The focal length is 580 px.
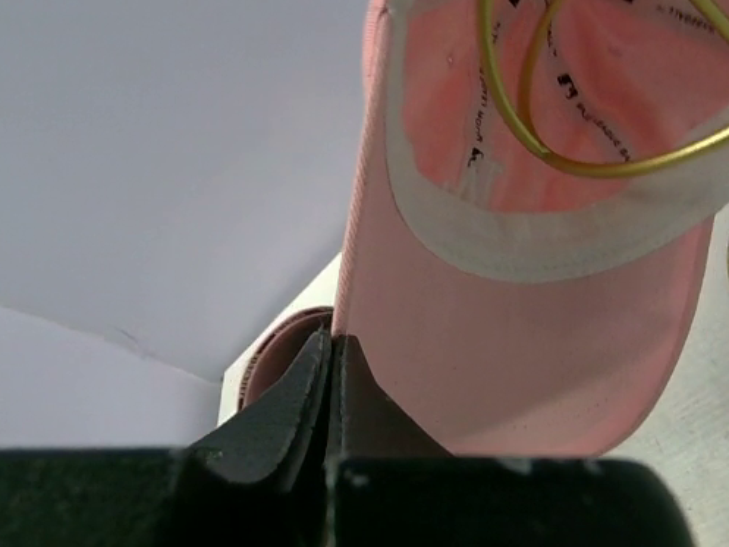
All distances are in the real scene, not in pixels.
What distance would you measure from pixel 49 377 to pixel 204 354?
0.225 metres

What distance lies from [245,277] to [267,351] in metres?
0.506

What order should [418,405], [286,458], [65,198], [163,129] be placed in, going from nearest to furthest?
[286,458]
[418,405]
[163,129]
[65,198]

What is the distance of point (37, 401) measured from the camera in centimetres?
76.4

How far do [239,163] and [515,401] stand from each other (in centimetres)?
52.8

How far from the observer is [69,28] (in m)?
0.563

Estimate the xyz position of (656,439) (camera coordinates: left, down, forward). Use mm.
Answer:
(-161, 91, 317)

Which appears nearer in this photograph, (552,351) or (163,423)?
(552,351)

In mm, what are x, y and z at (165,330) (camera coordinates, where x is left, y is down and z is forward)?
(306, 88, 880)

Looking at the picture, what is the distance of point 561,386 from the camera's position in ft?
0.789

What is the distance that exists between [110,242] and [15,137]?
0.171 metres

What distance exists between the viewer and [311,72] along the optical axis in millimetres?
610

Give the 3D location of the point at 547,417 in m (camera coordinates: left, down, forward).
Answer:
(-0.076, 0.059, 0.238)

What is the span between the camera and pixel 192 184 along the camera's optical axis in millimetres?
698

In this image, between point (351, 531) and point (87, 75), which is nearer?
point (351, 531)

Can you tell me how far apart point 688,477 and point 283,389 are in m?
0.277

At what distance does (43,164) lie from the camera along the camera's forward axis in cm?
66.7

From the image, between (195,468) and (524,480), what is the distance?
0.065ft

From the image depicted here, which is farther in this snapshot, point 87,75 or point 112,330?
point 112,330

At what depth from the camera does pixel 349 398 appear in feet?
0.318

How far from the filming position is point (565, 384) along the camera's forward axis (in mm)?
242

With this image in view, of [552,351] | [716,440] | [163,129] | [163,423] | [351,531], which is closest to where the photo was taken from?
[351,531]

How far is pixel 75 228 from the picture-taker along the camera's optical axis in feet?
2.407
